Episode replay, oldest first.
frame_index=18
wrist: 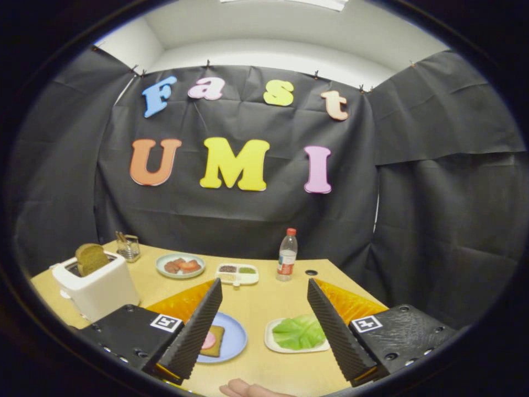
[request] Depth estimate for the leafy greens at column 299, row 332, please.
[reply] about 29.9 centimetres
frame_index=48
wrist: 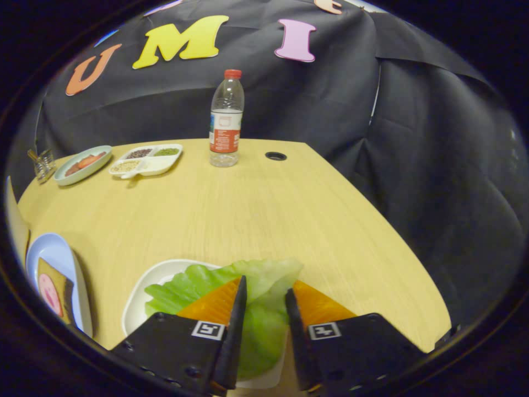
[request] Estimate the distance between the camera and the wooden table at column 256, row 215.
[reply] about 26.0 centimetres
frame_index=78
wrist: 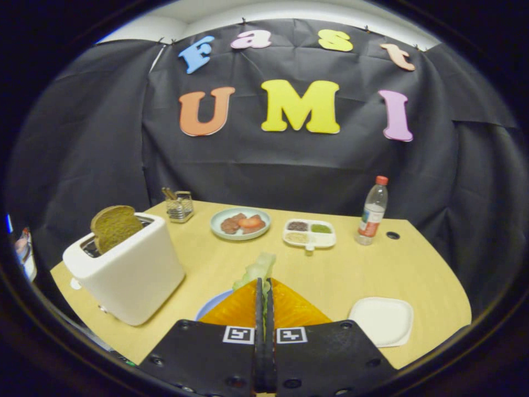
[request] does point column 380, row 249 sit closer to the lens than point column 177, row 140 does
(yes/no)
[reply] yes
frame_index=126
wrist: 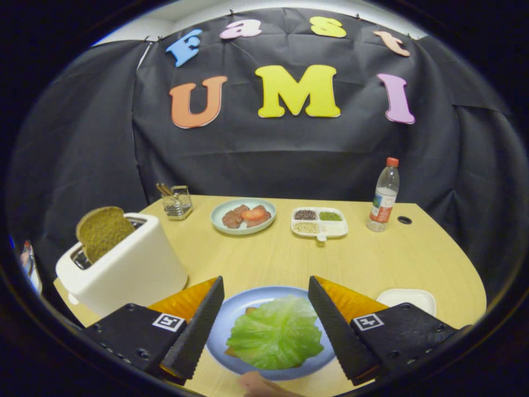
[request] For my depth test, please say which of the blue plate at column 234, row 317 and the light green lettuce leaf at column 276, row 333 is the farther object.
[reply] the blue plate
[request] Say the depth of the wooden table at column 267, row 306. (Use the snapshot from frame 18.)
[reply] about 43.5 centimetres
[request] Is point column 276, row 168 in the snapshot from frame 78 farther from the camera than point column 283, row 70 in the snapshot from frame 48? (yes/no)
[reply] yes
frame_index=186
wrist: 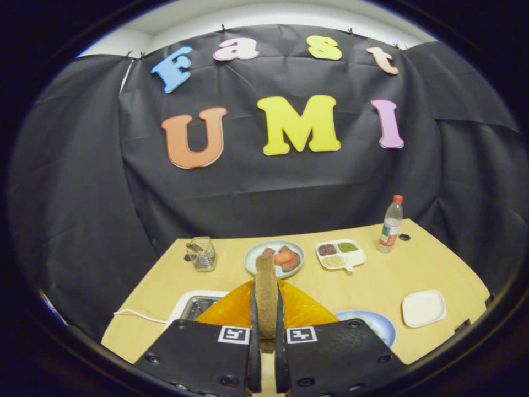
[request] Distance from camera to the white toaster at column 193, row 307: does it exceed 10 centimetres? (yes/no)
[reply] yes
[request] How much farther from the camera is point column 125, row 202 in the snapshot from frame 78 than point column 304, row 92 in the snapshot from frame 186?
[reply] 11.8 centimetres
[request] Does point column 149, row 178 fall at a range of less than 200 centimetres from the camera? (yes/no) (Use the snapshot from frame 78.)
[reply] yes
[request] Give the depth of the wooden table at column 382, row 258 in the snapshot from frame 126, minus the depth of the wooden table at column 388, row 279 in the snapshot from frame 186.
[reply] -5.3 centimetres
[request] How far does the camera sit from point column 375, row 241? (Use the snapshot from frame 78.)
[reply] about 47.9 centimetres
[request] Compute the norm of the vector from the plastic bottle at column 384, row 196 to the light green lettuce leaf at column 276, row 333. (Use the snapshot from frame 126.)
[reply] about 44.4 centimetres
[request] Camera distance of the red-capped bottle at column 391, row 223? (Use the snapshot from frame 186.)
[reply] about 47.5 centimetres
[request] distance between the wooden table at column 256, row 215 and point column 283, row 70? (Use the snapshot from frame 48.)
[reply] about 66.7 centimetres
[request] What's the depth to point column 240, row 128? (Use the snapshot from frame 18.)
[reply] about 94.1 centimetres
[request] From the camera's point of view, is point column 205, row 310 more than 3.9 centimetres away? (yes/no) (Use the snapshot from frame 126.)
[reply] yes
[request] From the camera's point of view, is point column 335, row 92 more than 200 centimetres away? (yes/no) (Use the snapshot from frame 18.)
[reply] no
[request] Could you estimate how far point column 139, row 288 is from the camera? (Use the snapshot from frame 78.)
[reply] about 19.8 centimetres
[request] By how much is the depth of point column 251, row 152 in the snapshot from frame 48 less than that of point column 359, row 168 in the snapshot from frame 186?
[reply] 30.0 centimetres
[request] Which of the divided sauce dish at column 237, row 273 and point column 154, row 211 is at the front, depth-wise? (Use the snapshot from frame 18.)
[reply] the divided sauce dish at column 237, row 273
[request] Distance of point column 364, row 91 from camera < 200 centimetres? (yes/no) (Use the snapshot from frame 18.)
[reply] yes
